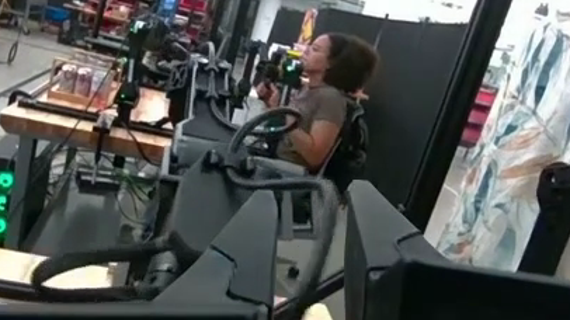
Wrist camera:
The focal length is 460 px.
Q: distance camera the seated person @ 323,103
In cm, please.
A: 205.0 cm
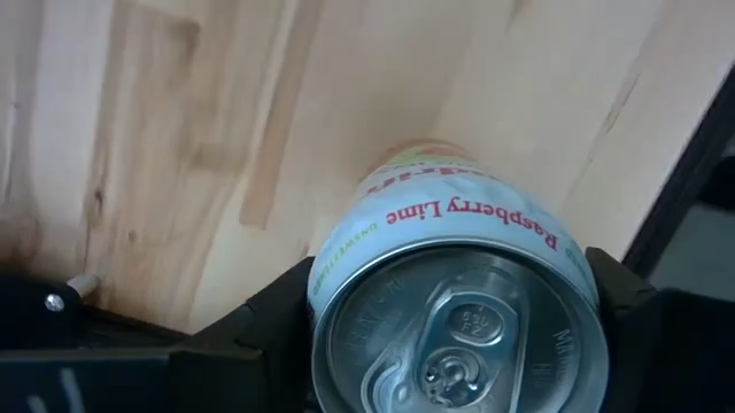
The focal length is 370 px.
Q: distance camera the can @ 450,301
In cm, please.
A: 7.1 cm
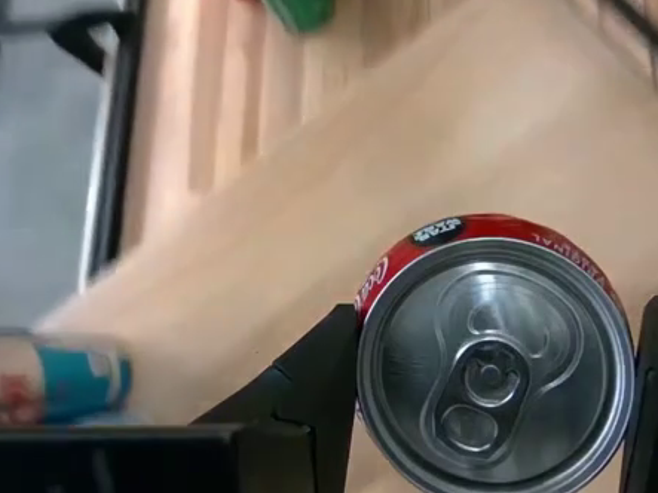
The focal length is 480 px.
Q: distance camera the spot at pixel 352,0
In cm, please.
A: 47.4 cm
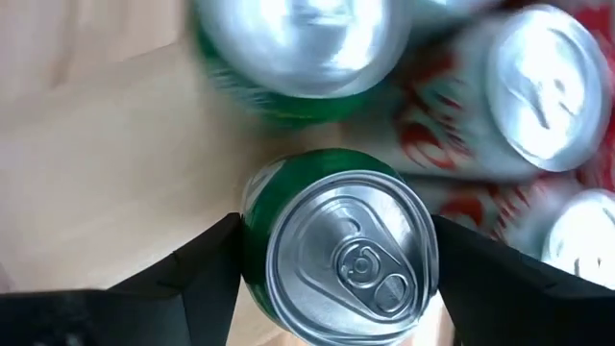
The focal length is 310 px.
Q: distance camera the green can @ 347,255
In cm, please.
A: 8.4 cm
